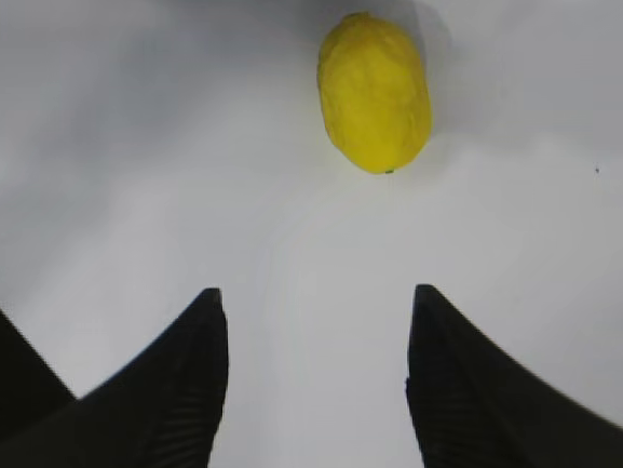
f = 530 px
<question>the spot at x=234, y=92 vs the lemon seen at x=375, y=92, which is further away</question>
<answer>That's the spot at x=234, y=92.</answer>
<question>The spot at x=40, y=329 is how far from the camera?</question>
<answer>290 millimetres or so.</answer>
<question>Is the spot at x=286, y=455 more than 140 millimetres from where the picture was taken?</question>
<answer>yes</answer>
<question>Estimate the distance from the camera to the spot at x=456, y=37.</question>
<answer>The depth is 256 millimetres.</answer>
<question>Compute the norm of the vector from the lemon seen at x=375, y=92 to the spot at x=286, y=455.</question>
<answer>~190 millimetres</answer>
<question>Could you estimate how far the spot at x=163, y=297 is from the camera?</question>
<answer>Roughly 282 millimetres from the viewpoint.</answer>
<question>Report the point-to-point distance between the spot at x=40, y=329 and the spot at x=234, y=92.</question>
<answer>approx 164 millimetres</answer>
